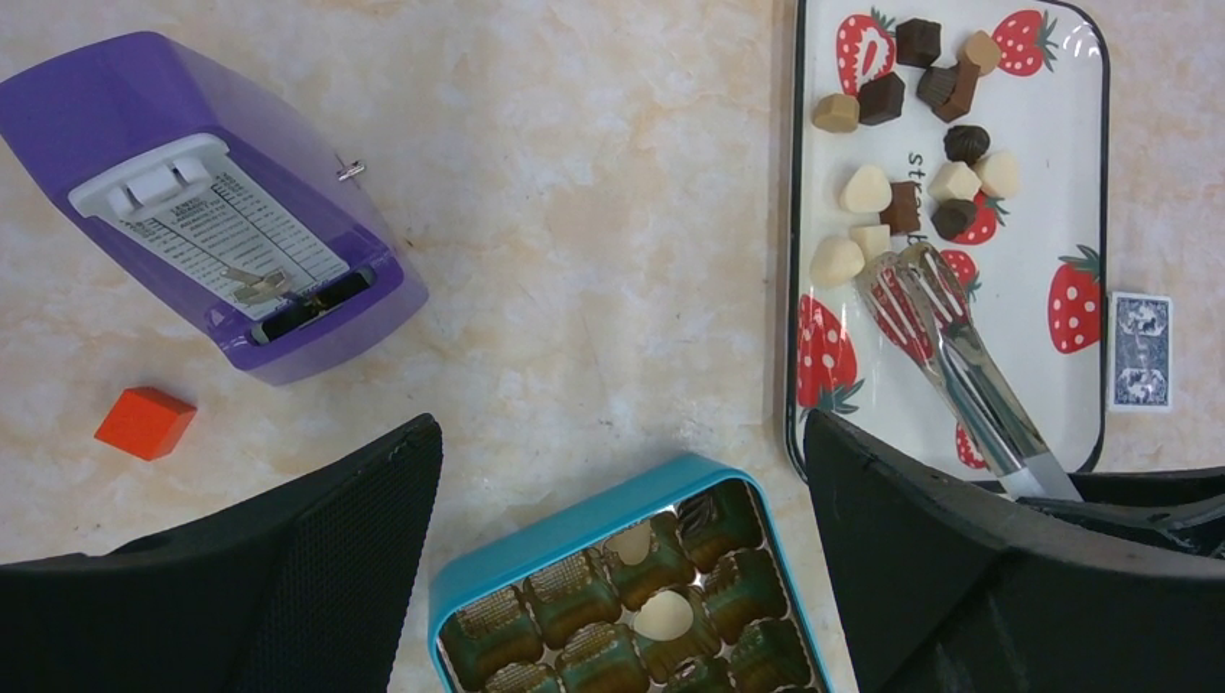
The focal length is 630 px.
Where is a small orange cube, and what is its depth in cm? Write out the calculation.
Position in the image: (143, 422)
Endpoints: (130, 454), (161, 391)
Apparent size = √((161 - 130)² + (454 - 391)²) = 70 px
True size ≈ 3.1 cm
Distance = focal length × true size / apparent size = 630 × 3.1 / 70 = 27.9 cm
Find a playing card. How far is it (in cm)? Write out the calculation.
Position in the image: (1143, 351)
Endpoints: (1139, 410), (1141, 293)
Apparent size = √((1141 - 1139)² + (410 - 293)²) = 117 px
True size ≈ 8.8 cm
Distance = focal length × true size / apparent size = 630 × 8.8 / 117 = 47.4 cm
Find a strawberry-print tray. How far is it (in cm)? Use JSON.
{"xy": [1040, 186], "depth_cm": 46.0}
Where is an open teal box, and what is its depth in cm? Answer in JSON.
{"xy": [578, 524], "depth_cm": 32.6}
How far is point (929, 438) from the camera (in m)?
0.428
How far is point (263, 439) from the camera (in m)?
0.316
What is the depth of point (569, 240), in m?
0.362
